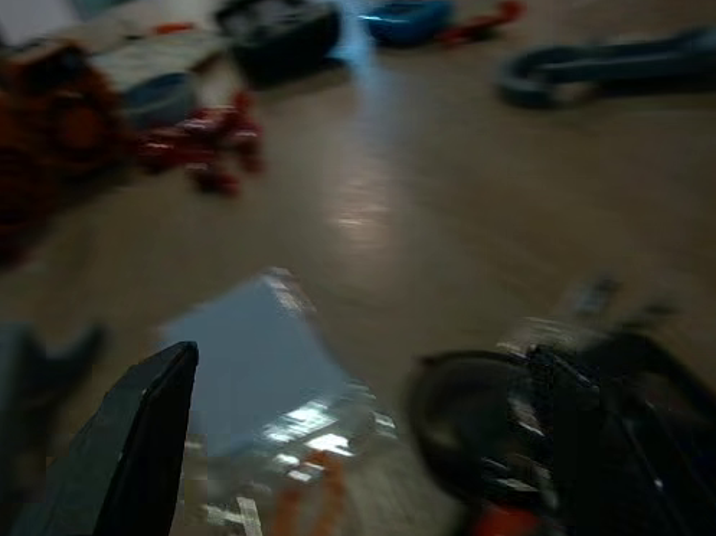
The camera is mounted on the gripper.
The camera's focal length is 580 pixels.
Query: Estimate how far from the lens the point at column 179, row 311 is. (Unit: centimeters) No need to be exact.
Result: Approximately 26 cm.
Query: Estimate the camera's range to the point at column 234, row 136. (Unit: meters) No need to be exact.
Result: Around 0.39 m.
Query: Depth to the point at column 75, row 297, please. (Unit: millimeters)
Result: It's about 291 mm away.
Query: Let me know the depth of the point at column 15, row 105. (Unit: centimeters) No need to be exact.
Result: It's about 36 cm away.
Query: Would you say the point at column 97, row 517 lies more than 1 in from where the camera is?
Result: yes
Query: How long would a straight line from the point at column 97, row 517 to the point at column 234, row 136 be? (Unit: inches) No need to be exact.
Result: Just about 14 in.
